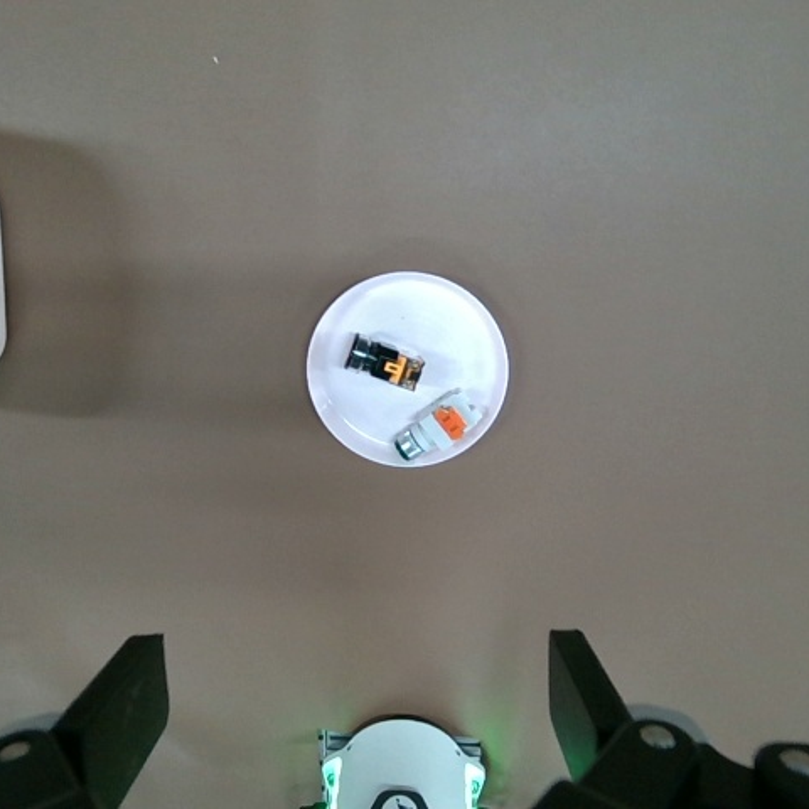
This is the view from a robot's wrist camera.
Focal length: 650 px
Query: What is the depth gap between the gripper fingertips and the switch located at [383, 361], along the approach direction only?
Result: 424 mm ahead.
Query: Where is the switch located at [383, 361] vertically relative to where my hand is pointing, in the wrist camera image?
Result: Looks like 51 mm up.
